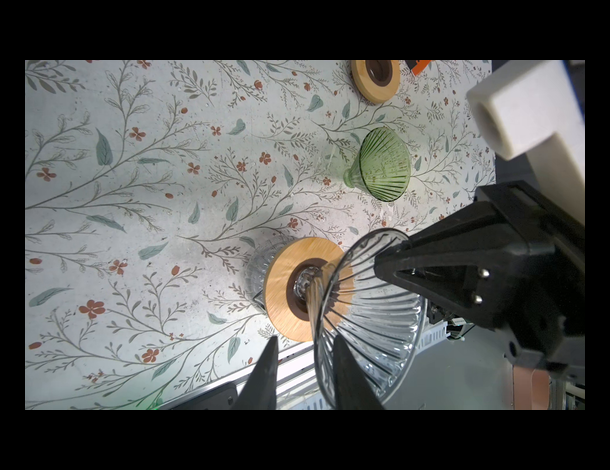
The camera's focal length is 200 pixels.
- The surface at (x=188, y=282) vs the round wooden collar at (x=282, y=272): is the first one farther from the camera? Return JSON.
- {"estimate": true}
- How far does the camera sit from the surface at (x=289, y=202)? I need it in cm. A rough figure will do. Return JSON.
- {"estimate_cm": 30}
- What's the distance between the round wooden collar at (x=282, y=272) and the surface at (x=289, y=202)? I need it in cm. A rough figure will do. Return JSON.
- {"estimate_cm": 14}
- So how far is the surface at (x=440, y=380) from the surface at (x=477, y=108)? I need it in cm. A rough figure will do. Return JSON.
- {"estimate_cm": 59}
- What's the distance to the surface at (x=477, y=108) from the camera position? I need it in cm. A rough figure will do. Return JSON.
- {"estimate_cm": 9}
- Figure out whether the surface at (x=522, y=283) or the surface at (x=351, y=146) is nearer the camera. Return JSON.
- {"estimate": "surface at (x=522, y=283)"}
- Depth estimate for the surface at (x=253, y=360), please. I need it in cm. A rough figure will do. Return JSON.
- {"estimate_cm": 29}
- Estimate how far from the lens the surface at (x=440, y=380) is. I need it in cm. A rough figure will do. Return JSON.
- {"estimate_cm": 47}
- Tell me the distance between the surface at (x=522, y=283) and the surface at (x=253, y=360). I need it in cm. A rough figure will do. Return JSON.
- {"estimate_cm": 30}
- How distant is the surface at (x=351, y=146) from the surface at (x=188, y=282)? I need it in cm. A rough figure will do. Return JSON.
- {"estimate_cm": 32}
